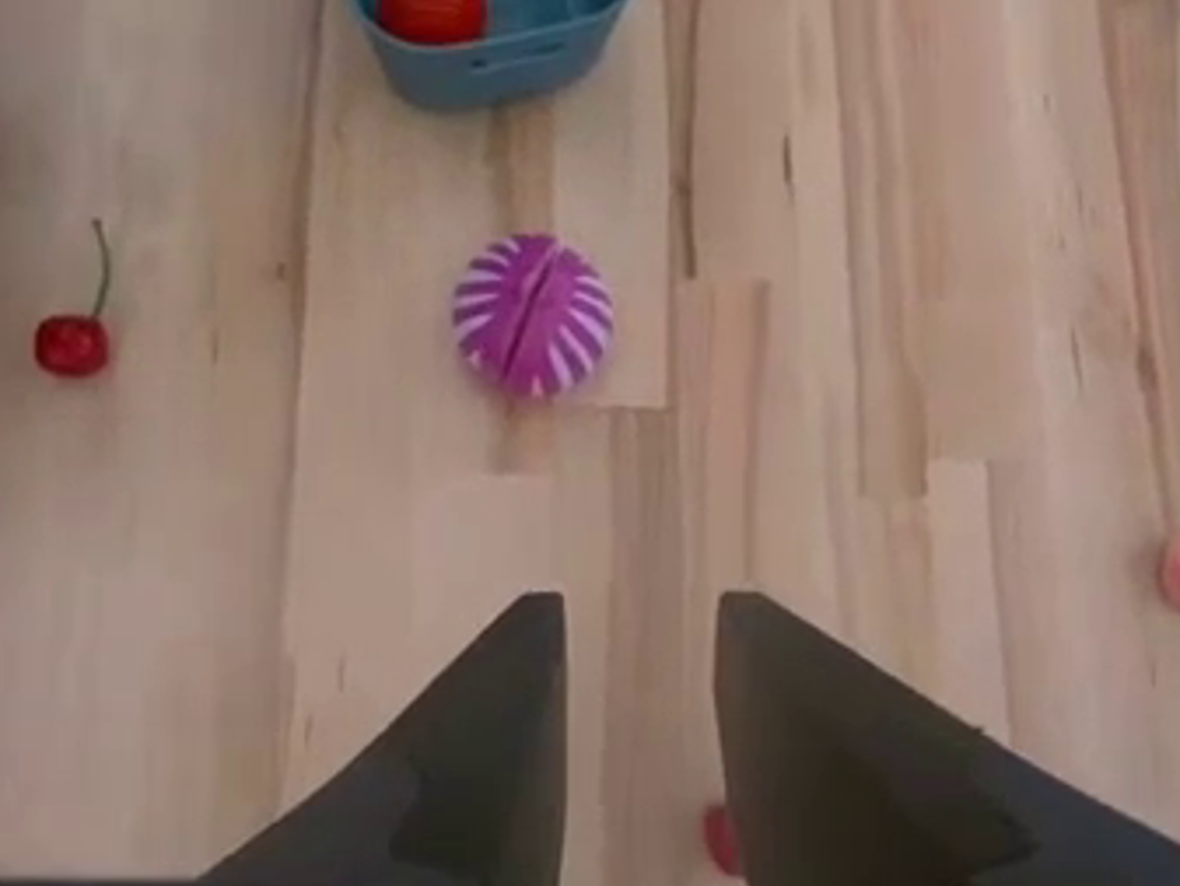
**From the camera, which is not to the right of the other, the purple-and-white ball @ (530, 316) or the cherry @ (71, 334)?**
The cherry

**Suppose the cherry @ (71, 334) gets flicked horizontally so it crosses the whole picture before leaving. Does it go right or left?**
Right

